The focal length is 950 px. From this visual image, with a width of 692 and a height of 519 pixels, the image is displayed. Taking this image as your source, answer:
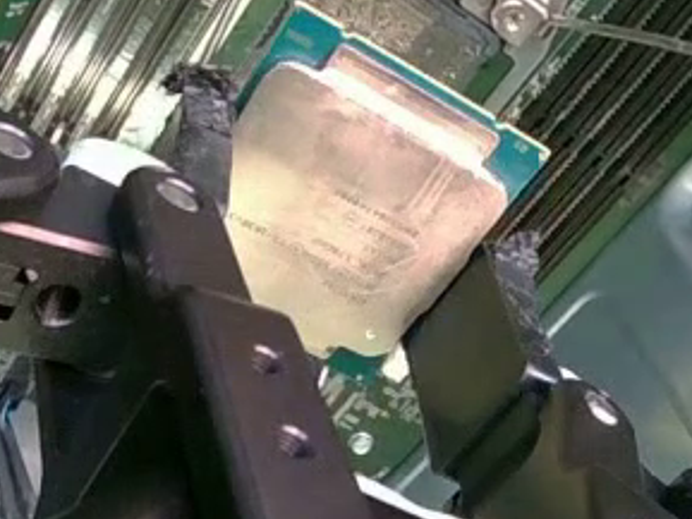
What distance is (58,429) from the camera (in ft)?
0.334

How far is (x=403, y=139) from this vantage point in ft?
0.457

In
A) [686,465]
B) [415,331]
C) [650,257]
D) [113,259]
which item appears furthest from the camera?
[650,257]

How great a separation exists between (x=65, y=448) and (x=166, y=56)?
0.159 meters

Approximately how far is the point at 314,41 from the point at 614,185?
153 millimetres

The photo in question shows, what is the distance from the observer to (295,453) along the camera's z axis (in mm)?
79

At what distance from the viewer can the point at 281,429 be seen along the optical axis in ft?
0.256

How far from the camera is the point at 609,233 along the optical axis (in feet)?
0.909

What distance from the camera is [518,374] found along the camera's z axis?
0.427 ft

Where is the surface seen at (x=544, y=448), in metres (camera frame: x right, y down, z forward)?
(0.024, 0.023, 0.116)

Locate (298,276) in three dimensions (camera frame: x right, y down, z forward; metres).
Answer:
(-0.008, 0.003, 0.150)

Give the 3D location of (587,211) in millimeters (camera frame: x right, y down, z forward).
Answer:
(67, -13, 272)

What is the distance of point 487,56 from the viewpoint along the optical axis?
0.246m

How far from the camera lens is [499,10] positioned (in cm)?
23.9

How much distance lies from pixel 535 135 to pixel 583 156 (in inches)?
0.64

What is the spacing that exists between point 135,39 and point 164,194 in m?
0.141

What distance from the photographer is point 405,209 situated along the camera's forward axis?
0.477 ft

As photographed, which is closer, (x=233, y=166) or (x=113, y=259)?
(x=113, y=259)

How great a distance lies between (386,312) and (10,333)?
6.9 centimetres

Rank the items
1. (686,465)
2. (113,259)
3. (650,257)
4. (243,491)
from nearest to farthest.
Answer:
1. (243,491)
2. (113,259)
3. (686,465)
4. (650,257)

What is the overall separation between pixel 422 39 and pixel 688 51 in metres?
0.068

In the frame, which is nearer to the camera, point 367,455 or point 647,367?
point 647,367

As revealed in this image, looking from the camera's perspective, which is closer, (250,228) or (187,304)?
(187,304)
